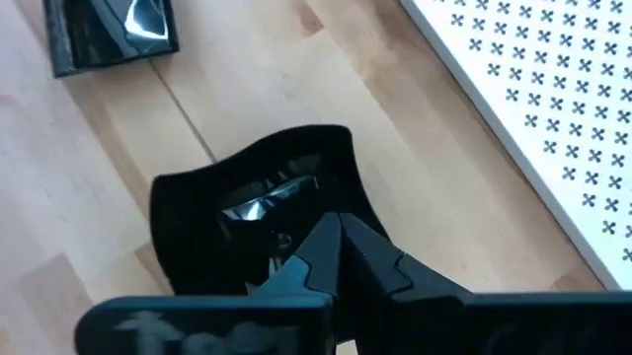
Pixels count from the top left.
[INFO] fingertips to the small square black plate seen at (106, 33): 15 centimetres
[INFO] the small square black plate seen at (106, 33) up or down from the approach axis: up
